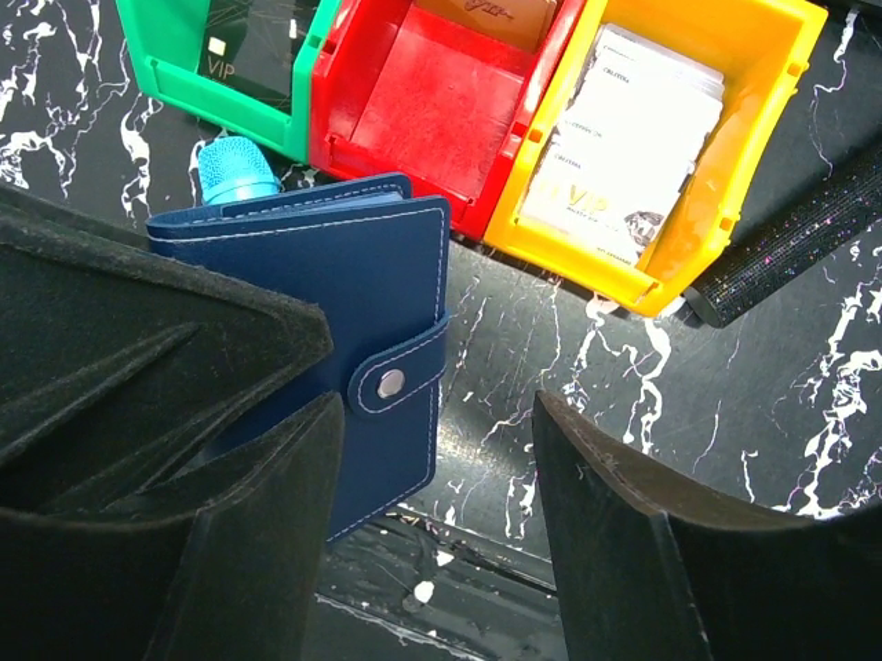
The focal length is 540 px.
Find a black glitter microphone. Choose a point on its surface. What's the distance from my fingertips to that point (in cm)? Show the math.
Where the fingertips would meet: at (436, 408), depth ~ 14.9 cm
Black glitter microphone: at (809, 227), depth ~ 32.5 cm
Ahead = object depth - fingertip depth = 32.5 - 14.9 = 17.6 cm
Right of the fingertips ~ 22.5 cm
Down from the fingertips ~ -8.6 cm
Straight-line distance = sqrt(ahead**2 + right**2 + down**2) = sqrt(17.6**2 + 22.5**2 + (-8.6)**2) = 29.8 cm
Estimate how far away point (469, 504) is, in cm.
38.0
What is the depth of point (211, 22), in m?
0.36
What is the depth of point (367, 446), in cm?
16.4
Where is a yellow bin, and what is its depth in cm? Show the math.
Location: (758, 42)
Edge pixels: (553, 81), (754, 171)
Apparent size = sqrt((754 - 553)**2 + (171 - 81)**2) = 220 px
True size ~ 11.8 cm
Depth = focal length * true size / apparent size = 540 * 11.8 / 220 = 29.0 cm
